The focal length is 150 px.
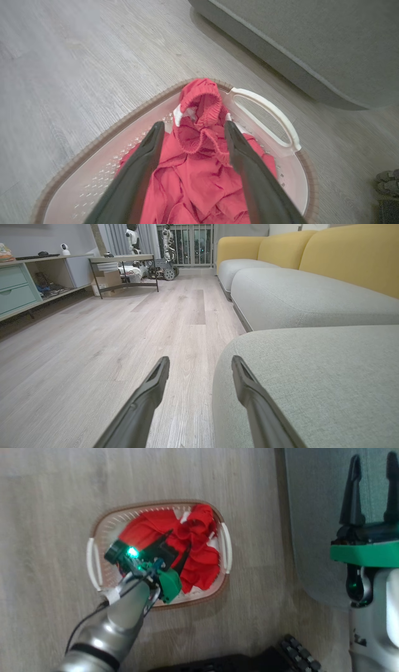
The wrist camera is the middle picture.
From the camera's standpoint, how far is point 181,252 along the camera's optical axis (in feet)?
11.796

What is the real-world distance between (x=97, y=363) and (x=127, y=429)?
3.155ft

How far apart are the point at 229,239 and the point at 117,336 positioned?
2.349 m

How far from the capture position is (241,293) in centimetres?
118.5

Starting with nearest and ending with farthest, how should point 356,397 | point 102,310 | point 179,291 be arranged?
1. point 356,397
2. point 102,310
3. point 179,291

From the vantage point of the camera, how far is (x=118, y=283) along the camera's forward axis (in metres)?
2.201

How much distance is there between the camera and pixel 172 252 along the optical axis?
9.812 ft

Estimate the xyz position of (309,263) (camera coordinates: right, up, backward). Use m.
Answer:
(0.949, 0.632, -1.329)

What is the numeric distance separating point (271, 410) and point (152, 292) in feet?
7.714

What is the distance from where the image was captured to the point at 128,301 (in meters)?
1.876

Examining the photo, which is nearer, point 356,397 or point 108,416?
point 356,397

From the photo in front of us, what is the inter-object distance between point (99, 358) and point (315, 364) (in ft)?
3.319

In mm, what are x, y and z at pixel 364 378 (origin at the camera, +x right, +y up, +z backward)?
(243, -63, -220)

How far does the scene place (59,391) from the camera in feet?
2.265

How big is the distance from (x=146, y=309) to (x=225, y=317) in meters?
0.819

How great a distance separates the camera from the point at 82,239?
2308 millimetres

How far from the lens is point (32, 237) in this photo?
62.52 inches

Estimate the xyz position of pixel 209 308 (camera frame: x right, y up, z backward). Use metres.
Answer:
(0.110, 0.280, -1.586)

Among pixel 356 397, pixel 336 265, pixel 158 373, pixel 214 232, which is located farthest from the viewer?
pixel 214 232

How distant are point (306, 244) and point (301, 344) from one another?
1.569 metres

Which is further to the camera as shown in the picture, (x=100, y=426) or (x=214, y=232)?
(x=214, y=232)

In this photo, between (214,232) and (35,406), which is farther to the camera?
(214,232)

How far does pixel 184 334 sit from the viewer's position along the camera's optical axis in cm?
112.6
